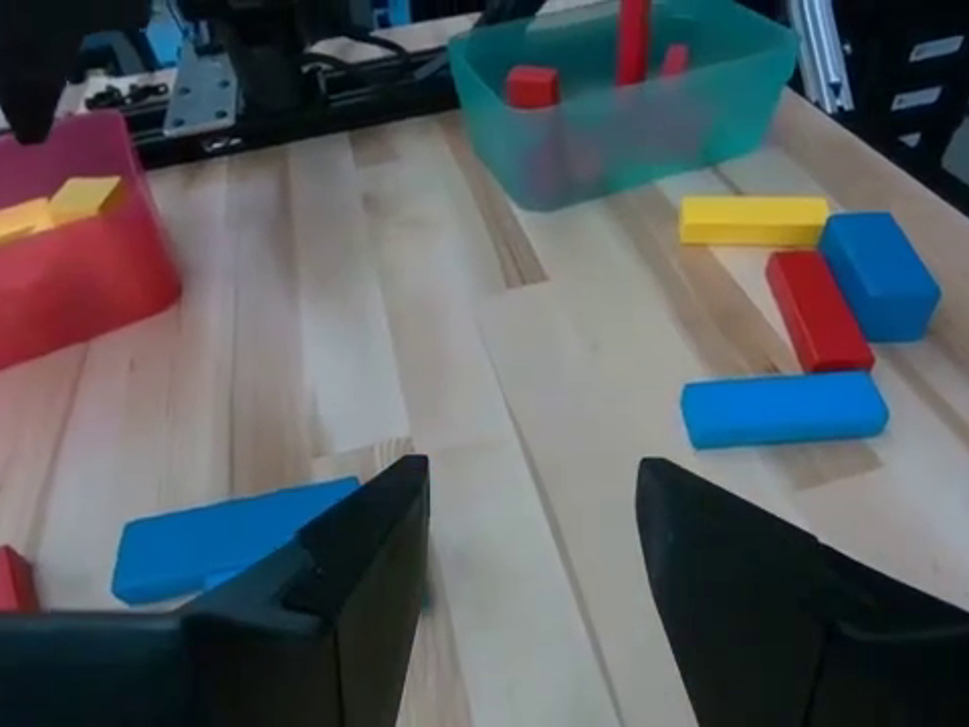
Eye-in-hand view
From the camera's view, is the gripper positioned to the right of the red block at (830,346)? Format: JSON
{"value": false}
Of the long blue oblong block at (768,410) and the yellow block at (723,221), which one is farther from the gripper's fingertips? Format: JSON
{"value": "yellow block"}
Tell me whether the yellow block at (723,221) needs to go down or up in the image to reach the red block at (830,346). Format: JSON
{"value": "down"}
